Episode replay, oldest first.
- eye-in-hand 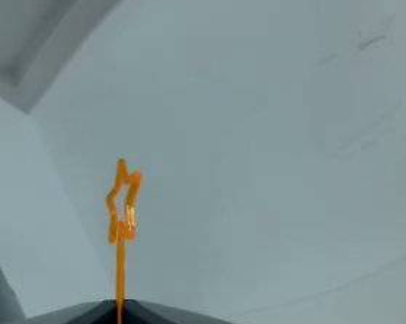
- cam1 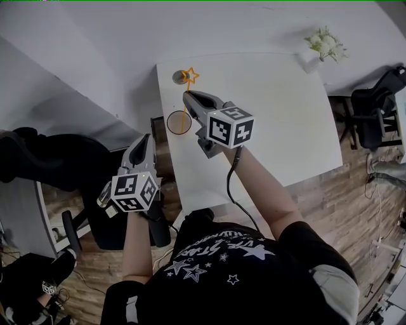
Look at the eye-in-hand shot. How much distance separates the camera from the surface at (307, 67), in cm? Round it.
29

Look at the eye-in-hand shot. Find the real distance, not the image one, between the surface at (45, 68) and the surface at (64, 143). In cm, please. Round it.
18

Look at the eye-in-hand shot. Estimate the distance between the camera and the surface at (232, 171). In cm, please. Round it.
33

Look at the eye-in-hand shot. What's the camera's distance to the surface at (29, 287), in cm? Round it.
23

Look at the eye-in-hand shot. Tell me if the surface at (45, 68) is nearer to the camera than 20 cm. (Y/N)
N

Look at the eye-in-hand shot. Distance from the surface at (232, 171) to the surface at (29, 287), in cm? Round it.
36

